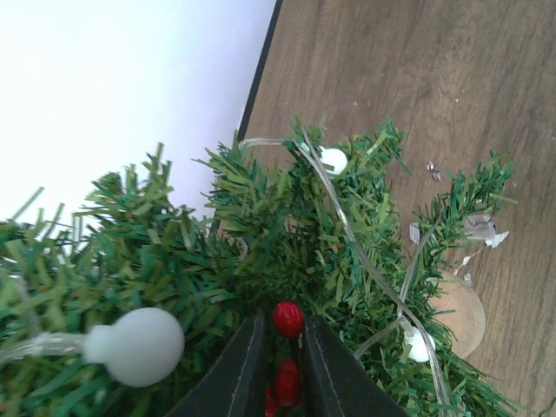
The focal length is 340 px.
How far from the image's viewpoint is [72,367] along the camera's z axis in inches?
2.72

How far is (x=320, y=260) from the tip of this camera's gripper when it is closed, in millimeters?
25

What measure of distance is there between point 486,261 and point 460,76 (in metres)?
0.21

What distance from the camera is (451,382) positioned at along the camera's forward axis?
0.563 ft

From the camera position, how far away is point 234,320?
0.11m

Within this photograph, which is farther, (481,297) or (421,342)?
(481,297)

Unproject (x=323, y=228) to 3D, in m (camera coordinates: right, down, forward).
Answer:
(0.014, 0.006, 0.110)

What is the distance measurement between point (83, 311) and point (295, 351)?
56 mm

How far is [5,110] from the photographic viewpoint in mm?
383

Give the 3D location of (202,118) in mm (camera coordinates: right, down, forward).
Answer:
(-136, -160, 586)

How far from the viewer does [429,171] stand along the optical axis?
39.5cm

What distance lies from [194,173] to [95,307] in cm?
53.5

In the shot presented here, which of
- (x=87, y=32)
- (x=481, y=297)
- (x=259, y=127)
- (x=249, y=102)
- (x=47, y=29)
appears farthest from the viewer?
(x=249, y=102)

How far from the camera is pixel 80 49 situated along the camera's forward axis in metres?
0.43

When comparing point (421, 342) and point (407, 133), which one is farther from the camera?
point (407, 133)

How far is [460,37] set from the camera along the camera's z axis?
40.4 cm

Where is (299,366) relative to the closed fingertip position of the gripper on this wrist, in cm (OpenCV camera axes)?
(0.4, 0.9, 0.0)

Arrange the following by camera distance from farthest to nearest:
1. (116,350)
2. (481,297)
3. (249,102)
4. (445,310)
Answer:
1. (249,102)
2. (481,297)
3. (445,310)
4. (116,350)

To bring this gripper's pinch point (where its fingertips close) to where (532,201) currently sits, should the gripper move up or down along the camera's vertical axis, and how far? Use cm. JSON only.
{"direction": "up", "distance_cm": 4.4}

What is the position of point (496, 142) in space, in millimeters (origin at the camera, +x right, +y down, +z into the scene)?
(228, -74, 358)

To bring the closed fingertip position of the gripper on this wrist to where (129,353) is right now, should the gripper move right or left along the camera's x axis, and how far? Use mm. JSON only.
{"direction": "left", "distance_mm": 31}

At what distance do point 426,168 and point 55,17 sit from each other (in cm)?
47.6

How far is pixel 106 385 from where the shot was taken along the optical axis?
6.9 centimetres

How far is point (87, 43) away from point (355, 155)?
431 mm

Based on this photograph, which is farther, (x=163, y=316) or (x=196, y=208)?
(x=196, y=208)

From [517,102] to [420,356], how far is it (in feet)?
1.06

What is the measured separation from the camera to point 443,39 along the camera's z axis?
1.363 ft
